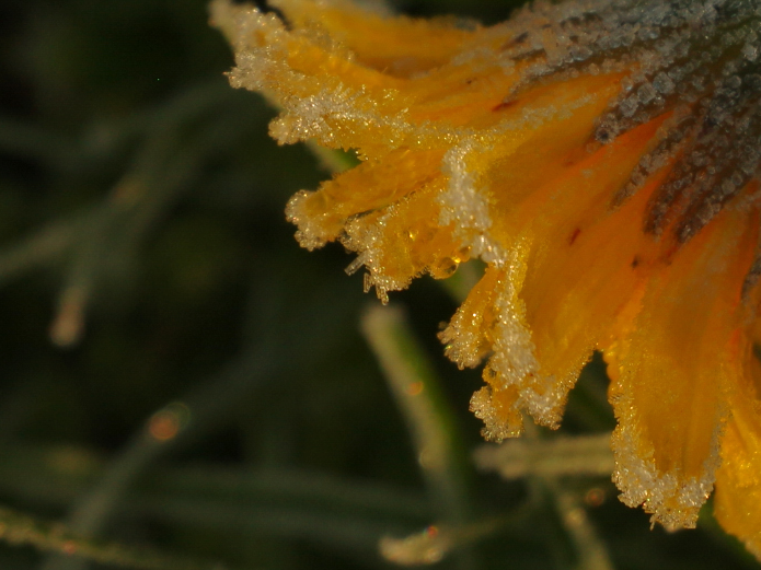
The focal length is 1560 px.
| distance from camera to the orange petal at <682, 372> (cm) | 5.4 |
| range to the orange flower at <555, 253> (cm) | 5.4 |
